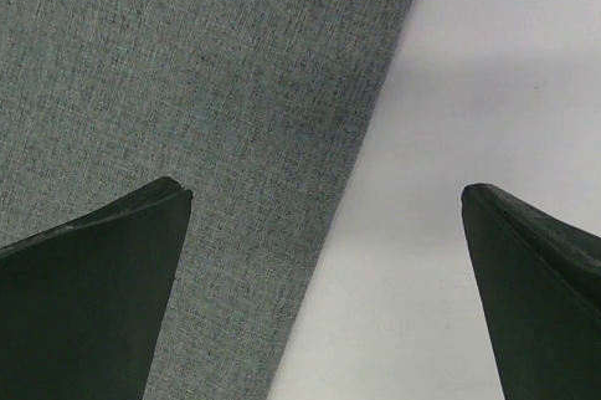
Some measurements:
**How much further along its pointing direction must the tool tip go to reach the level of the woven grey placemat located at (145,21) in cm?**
9.3 cm.

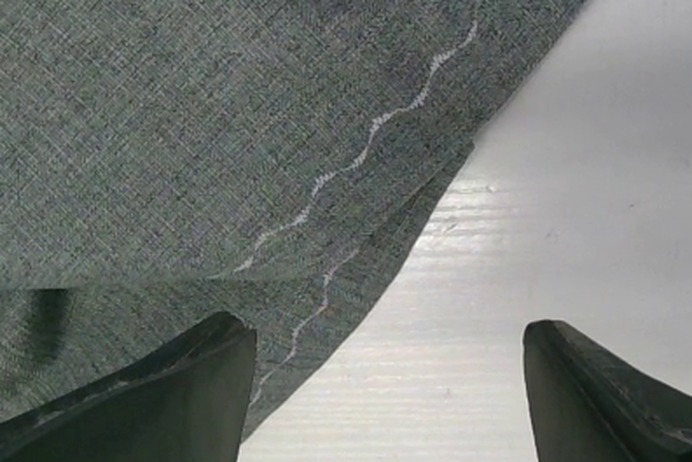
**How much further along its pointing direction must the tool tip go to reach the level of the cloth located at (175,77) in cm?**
7.1 cm.

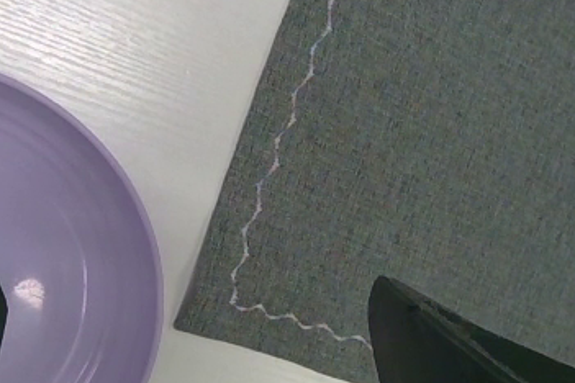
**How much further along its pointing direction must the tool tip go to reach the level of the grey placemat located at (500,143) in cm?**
16.5 cm.

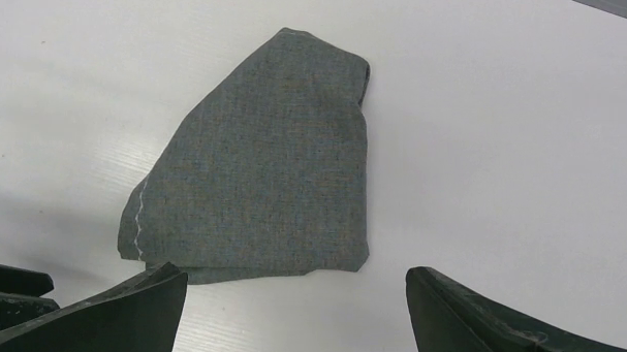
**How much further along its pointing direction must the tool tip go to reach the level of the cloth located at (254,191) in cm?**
20.4 cm.

